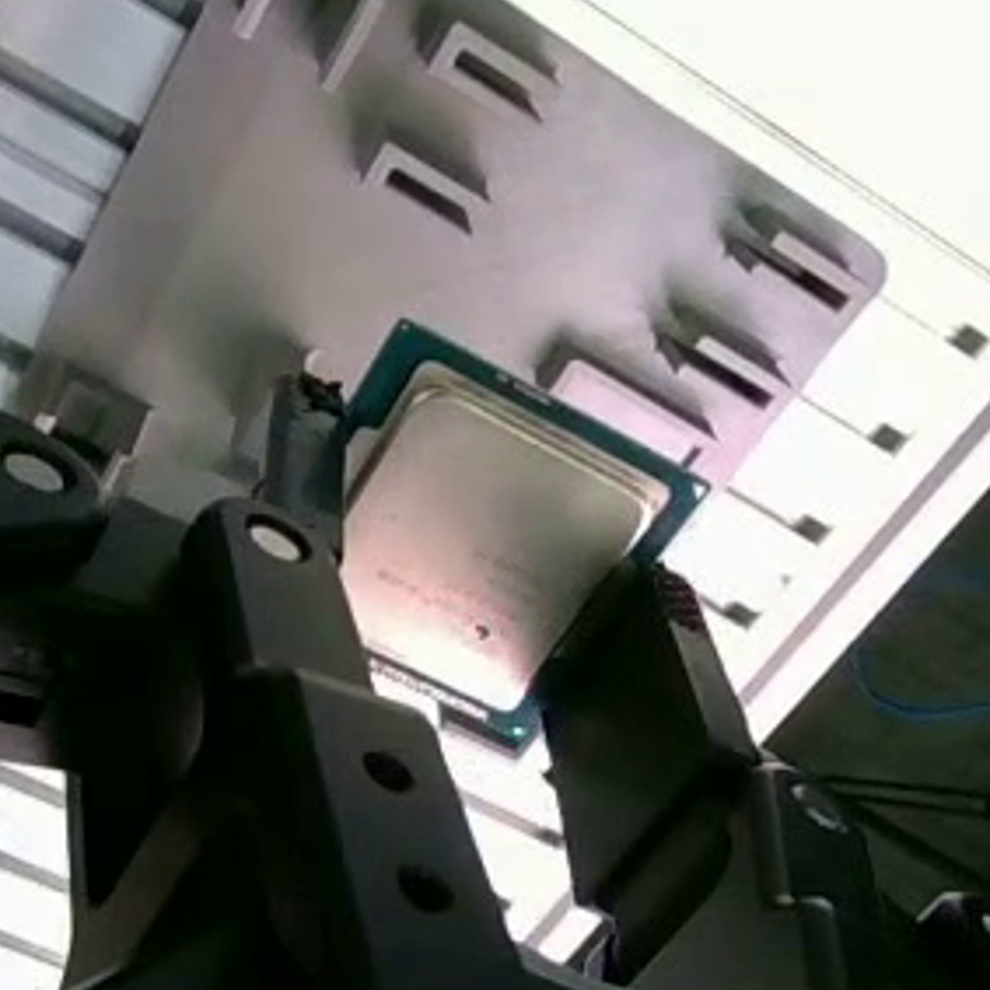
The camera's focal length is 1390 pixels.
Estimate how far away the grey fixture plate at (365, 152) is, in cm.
43.5
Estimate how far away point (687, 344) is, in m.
0.434
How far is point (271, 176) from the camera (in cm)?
40.8
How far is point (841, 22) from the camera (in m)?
0.392
